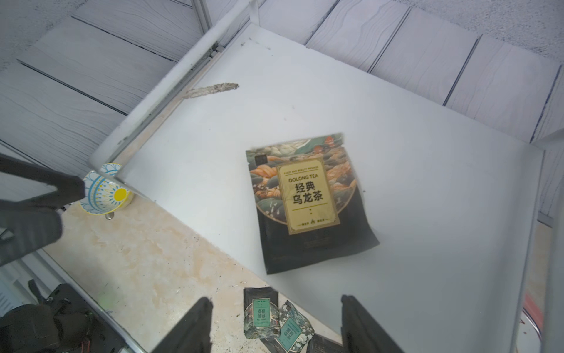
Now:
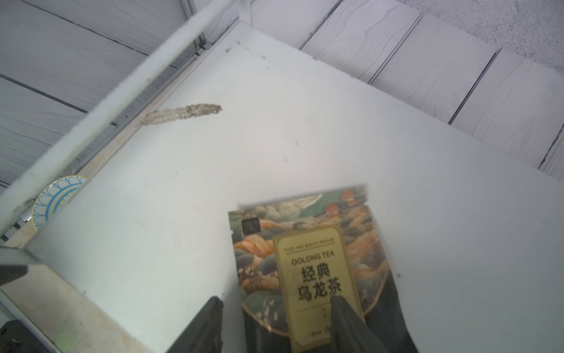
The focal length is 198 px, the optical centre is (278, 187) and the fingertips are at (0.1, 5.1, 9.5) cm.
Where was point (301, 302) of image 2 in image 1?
[295, 204]
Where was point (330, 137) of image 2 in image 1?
[319, 103]
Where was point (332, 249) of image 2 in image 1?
[316, 173]
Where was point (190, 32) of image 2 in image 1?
[217, 31]
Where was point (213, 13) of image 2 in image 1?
[232, 18]
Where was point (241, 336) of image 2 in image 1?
[256, 224]
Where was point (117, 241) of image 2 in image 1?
[174, 170]
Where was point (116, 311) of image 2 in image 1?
[176, 211]
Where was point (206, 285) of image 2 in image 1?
[232, 196]
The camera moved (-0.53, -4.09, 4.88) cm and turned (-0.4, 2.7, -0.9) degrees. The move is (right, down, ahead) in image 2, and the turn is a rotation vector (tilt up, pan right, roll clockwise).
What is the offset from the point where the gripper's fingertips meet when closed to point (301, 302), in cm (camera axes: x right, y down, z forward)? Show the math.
Match in image 1: (295, 204)
Lens distortion: small
Without the rotation = (295, 204) rotated by (0.4, -2.7, 0.9) degrees = (285, 203)
Disparity in y = 203 - 302 = -99 px
Pixels from centre = 203 - 187 = 16 px
Depth = (focal length * move down - pixels from centre * move ahead) / disparity = (198 * (-4.09) - 16 * 4.88) / (-99) = (-809.82 - 78.08) / (-99) = -887.9 / (-99) = 9.0 cm
Right of the camera: about 1.0 cm
Down from the camera: about 4.8 cm
From the fingertips = (right, down, depth) - fingertips = (1.0, 4.8, 9.0) - (0.1, 5.1, 9.5) = (0.9, -0.3, -0.5) cm
Between the fingers? yes
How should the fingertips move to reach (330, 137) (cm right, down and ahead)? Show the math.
Match in image 1: (319, 103)
Lens distortion: small, but non-square pixels can throw off triangulation
Depth: about 13.3 cm
Right of the camera: about 3.6 cm
Down from the camera: about -3.1 cm
From the fingertips = (right, down, depth) - fingertips = (3.6, -3.1, 13.3) - (0.1, 5.1, 9.5) = (3.5, -8.2, 3.8) cm
Between the fingers? no
